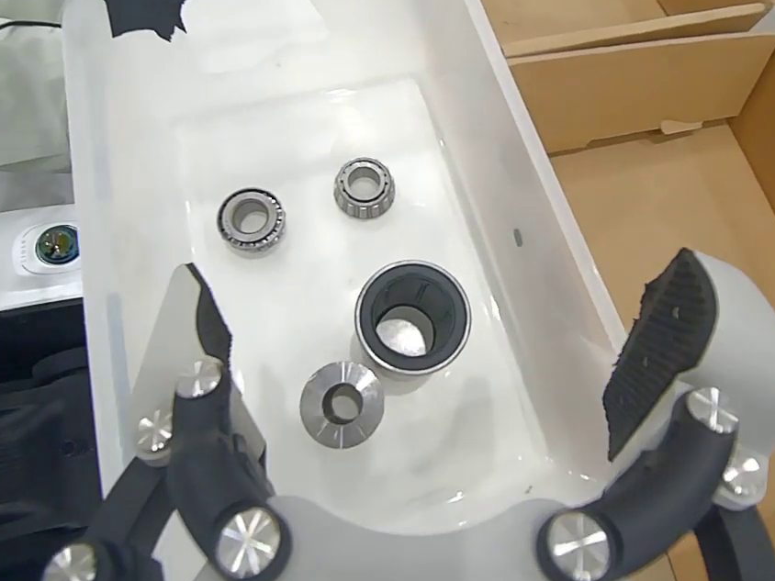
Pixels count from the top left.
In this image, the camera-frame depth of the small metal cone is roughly 19.7cm.
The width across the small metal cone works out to 3.7cm.
